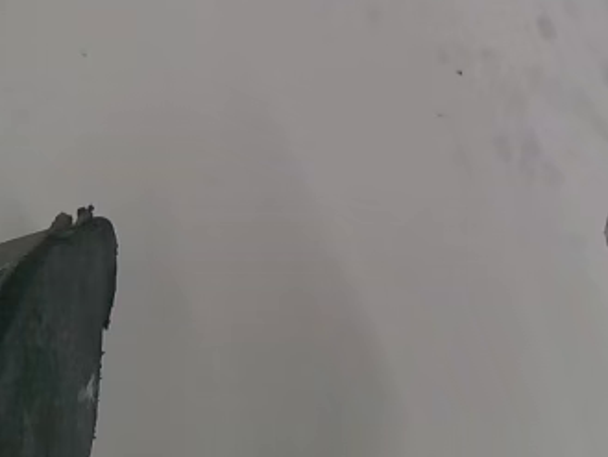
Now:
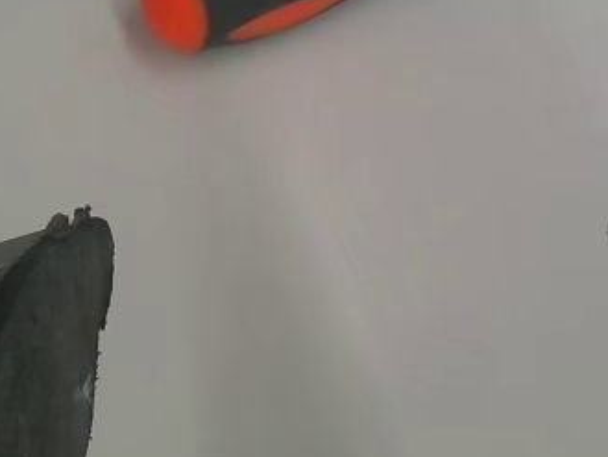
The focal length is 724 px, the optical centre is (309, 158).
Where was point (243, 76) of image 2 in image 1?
out of view
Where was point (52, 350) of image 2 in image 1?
on the gripper
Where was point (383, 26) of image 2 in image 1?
out of view
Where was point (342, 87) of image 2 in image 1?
out of view
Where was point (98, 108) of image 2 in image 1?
out of view
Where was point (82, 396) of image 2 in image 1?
on the gripper
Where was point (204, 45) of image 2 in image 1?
out of view
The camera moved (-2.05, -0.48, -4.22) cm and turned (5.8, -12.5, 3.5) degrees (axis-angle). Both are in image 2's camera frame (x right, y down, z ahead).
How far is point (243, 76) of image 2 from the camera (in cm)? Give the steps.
Match in image 1: out of view, so can't triangulate
Estimated depth: about 16.8 cm
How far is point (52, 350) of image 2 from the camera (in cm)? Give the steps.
Match in image 1: it moves with the camera, so can't triangulate
Estimated depth: about 7.6 cm
